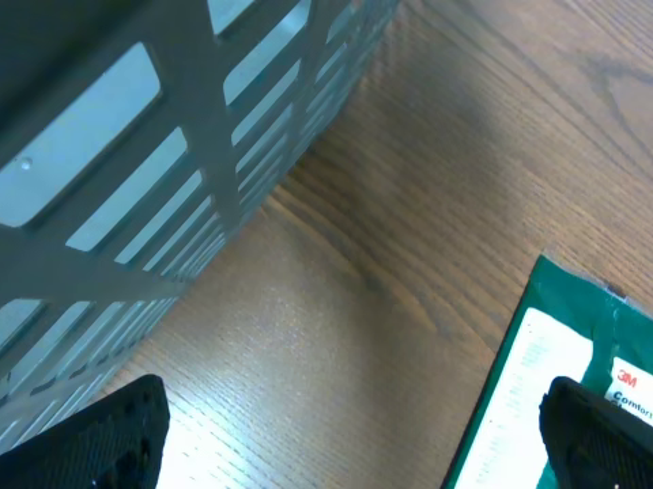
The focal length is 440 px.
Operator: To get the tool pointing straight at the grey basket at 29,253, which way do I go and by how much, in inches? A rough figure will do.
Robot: Left 2 inches and up 2 inches
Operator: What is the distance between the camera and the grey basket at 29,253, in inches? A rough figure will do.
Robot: 2 inches
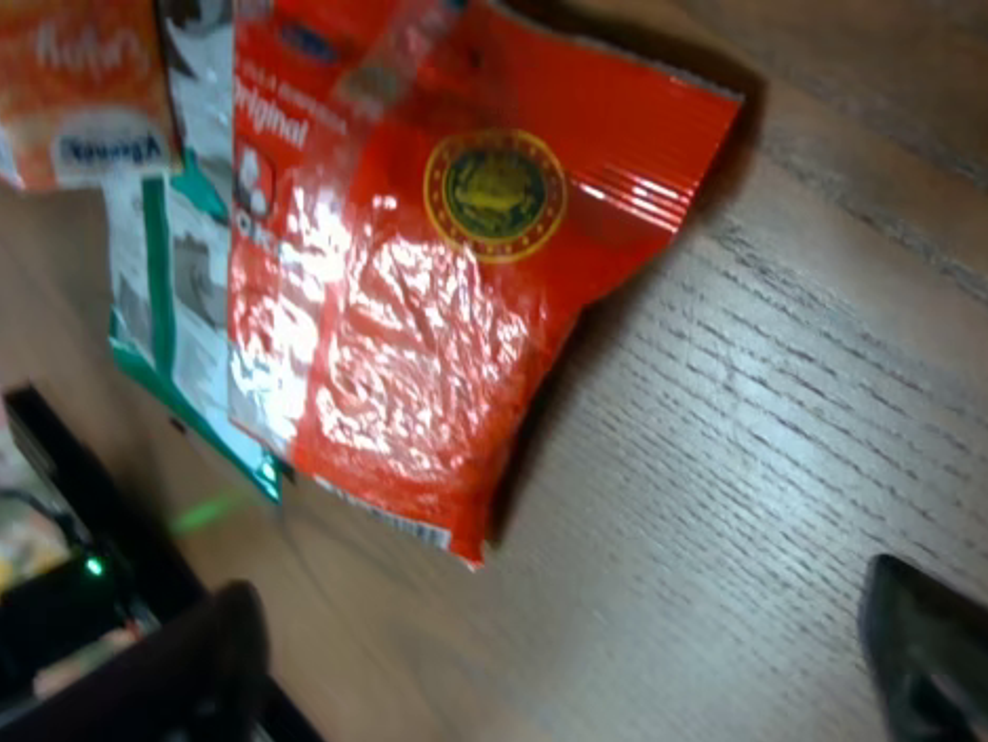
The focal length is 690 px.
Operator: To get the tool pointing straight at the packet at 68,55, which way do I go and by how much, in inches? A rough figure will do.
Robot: Left 6 inches and up 3 inches
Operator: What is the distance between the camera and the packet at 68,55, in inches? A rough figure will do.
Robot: 8 inches
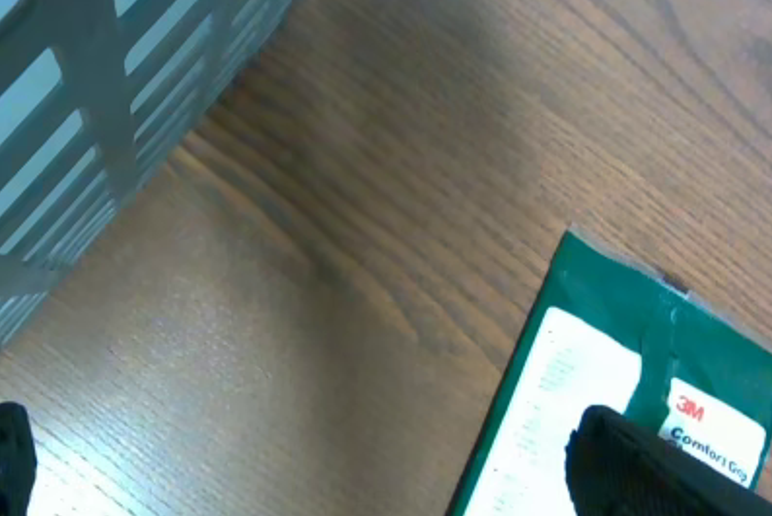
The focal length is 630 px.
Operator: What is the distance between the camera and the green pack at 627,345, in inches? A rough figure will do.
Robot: 12 inches
